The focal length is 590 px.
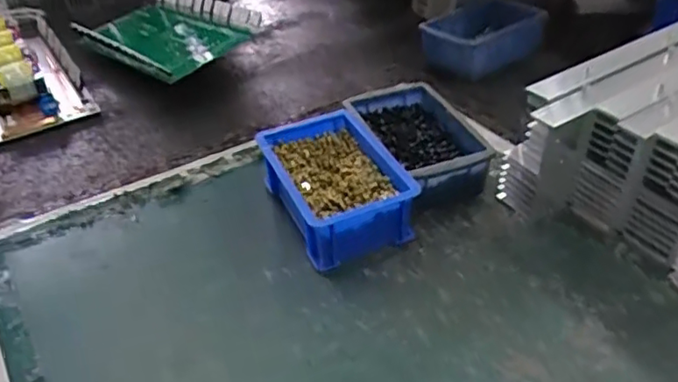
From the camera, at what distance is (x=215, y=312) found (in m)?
0.455

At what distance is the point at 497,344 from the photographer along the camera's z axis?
1.409 feet

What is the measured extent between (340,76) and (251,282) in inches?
14.30

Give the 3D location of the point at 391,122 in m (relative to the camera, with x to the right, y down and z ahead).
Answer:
(0.053, -0.069, 0.595)

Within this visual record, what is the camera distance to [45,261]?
0.503 metres

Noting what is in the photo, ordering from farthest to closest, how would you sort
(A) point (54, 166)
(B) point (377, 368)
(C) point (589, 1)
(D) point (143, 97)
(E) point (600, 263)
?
(C) point (589, 1)
(D) point (143, 97)
(A) point (54, 166)
(E) point (600, 263)
(B) point (377, 368)

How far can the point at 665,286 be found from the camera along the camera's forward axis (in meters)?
0.461

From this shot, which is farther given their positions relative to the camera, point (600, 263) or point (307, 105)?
point (307, 105)

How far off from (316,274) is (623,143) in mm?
266

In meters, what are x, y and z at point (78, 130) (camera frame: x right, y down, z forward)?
(-0.288, -0.066, 0.657)

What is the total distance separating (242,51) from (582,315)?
550 mm

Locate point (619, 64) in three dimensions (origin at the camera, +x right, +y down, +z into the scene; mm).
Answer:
(250, -113, 530)

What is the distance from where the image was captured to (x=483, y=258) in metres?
0.490

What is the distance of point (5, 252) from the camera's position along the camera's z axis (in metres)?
0.508

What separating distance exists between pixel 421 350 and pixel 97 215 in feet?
1.047

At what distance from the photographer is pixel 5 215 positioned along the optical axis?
0.552 metres

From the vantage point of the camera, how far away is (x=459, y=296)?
0.465 m

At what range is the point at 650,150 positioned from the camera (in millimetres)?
450

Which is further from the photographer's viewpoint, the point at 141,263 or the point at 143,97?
the point at 143,97

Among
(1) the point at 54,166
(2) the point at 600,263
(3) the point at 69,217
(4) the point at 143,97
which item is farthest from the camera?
(4) the point at 143,97

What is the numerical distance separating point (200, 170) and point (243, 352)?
0.767 feet

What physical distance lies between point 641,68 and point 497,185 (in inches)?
6.37

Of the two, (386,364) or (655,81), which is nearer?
(386,364)
